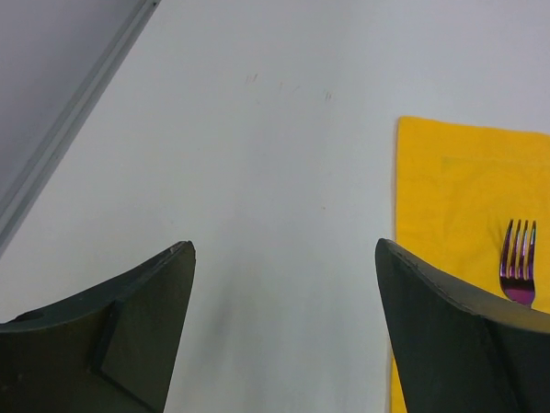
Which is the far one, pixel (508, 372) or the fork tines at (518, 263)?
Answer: the fork tines at (518, 263)
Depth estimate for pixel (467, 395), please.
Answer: 7.3 cm
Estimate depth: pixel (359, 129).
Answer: 37.2 cm
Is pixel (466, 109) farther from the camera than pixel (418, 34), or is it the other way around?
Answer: pixel (418, 34)
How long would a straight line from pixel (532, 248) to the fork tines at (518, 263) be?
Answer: 1.9 cm
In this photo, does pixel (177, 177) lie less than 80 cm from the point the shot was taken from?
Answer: yes
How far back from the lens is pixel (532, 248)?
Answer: 29.3 cm
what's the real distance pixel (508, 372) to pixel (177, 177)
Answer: 32.3 cm
